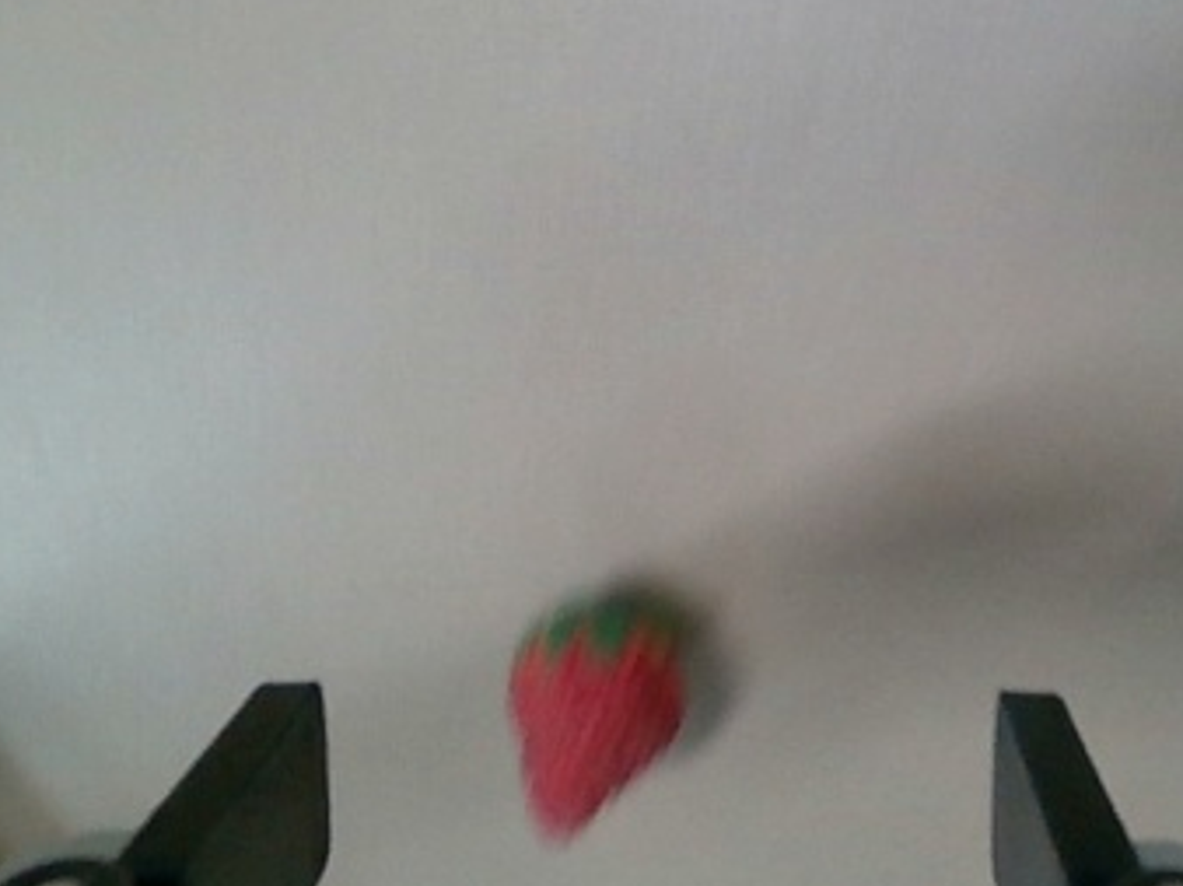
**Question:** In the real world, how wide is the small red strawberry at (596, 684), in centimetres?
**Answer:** Roughly 4.1 centimetres

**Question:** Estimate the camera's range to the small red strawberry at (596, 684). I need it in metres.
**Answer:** Roughly 0.246 metres

